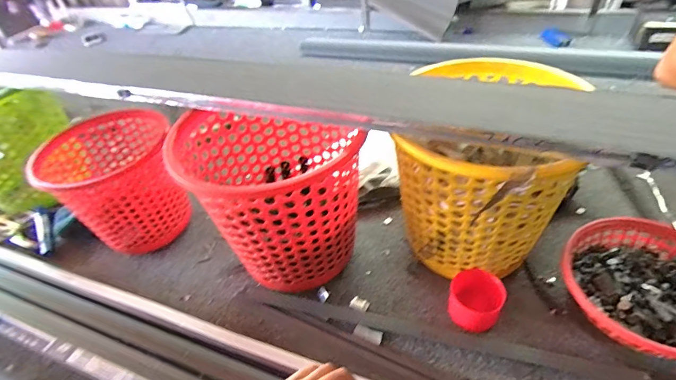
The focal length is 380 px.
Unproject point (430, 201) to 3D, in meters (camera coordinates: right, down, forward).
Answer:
(0.113, 0.014, 0.462)

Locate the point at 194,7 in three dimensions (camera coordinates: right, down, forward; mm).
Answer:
(-794, -1009, 2101)

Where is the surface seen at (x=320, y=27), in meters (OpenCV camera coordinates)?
(-0.089, -0.816, 1.904)

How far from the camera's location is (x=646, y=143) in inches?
13.74

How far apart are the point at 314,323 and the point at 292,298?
2.17 inches

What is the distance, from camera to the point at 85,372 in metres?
0.526

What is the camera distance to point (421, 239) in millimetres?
536

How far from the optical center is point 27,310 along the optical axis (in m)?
0.627

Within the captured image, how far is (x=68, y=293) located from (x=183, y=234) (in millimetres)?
196

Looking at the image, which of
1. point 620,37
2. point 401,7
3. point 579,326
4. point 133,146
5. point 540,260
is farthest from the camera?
point 401,7

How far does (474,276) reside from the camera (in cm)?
50.1

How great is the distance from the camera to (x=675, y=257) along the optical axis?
50.8 cm

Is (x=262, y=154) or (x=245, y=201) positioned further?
(x=262, y=154)

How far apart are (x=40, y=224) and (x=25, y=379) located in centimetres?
34.3

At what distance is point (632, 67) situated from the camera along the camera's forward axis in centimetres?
119.5

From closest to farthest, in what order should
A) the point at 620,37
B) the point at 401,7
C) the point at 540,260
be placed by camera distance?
1. the point at 540,260
2. the point at 620,37
3. the point at 401,7

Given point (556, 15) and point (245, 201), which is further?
point (556, 15)

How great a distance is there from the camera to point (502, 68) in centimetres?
53.6

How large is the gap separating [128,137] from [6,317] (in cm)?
34.9

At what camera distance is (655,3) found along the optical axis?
1.398 m

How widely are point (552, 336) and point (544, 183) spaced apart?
227 mm

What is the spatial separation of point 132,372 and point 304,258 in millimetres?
282

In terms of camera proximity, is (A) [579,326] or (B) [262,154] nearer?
(A) [579,326]
